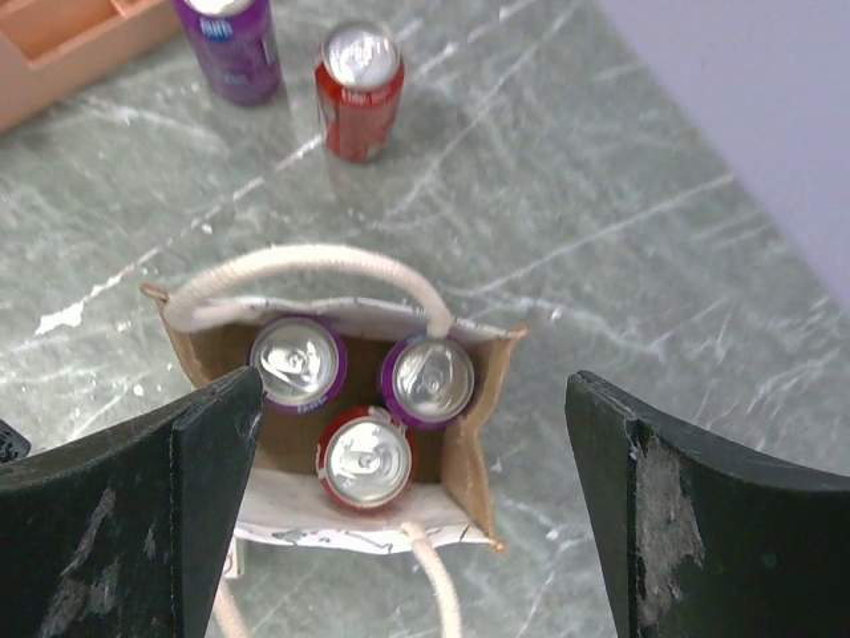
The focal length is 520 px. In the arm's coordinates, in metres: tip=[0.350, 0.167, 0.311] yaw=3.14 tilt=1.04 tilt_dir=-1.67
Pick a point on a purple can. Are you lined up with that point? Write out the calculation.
Purple can: at (426, 372)
Spot straight below the gripper: (379, 385)
Error right in the picture ≈ 0.030 m
Error up in the picture ≈ 0.008 m
Picture right, in the arm's axes = (cos(yaw), sin(yaw)) = (cos(3.14), sin(3.14)) = (-1.000, 0.002)
Picture up, in the arm's axes = (-sin(yaw), cos(yaw)) = (-0.002, -1.000)
Move = error right * picture right + error up * picture up = 0.030 * (-1.000, 0.002) + 0.008 * (-0.002, -1.000) = (-0.030, -0.008) m
Target = tip + move = (0.350, 0.167) + (-0.030, -0.008) = (0.320, 0.159) m
Distance to move = sqrt((-0.030)^2 + (-0.008)^2) = 0.031 m
Lined up (within 0.02 m)? 0.031 >= 0.02, so no
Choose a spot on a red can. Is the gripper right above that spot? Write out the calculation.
Red can: at (367, 455)
Spot straight below the gripper: (379, 385)
Error right in the picture ≈ -0.008 m
Error up in the picture ≈ -0.043 m
Picture right, in the arm's axes = (cos(yaw), sin(yaw)) = (cos(3.14), sin(3.14)) = (-1.000, 0.002)
Picture up, in the arm's axes = (-sin(yaw), cos(yaw)) = (-0.002, -1.000)
Move = error right * picture right + error up * picture up = -0.008 * (-1.000, 0.002) + (-0.043) * (-0.002, -1.000) = (0.008, 0.043) m
Target = tip + move = (0.350, 0.167) + (0.008, 0.043) = (0.358, 0.210) m
Distance to move = sqrt(0.008^2 + 0.043^2) = 0.044 m
Lined up (within 0.02 m)? 0.044 >= 0.02, so no
